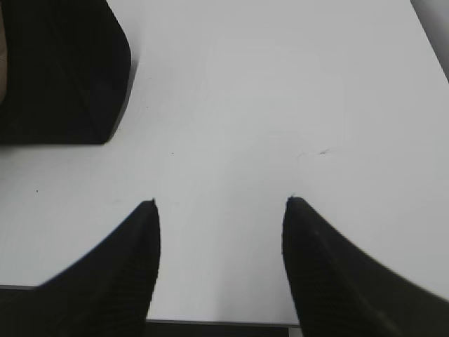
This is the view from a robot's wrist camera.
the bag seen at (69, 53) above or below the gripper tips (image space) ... above
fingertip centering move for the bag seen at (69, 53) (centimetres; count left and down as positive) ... 14.5, -2.4
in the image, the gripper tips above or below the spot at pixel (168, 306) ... above
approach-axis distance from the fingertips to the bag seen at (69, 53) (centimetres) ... 25.5
